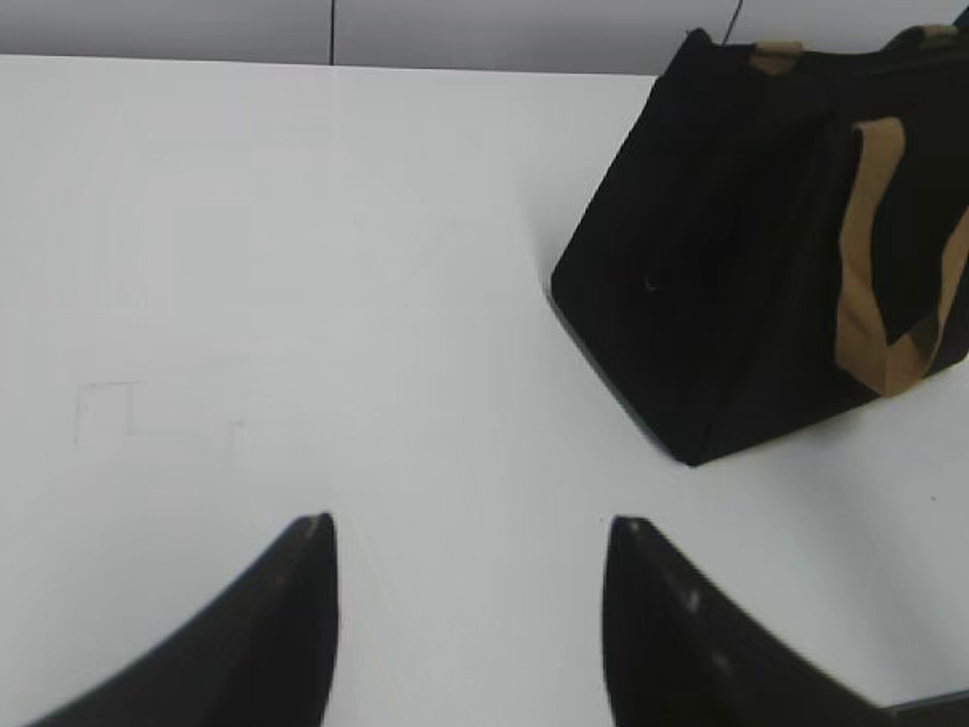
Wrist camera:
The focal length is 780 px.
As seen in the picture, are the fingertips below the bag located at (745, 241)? yes
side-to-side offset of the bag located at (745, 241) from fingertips right 12.7 centimetres
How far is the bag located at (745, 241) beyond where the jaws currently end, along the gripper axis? ~25.8 centimetres
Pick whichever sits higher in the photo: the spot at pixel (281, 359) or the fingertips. the spot at pixel (281, 359)
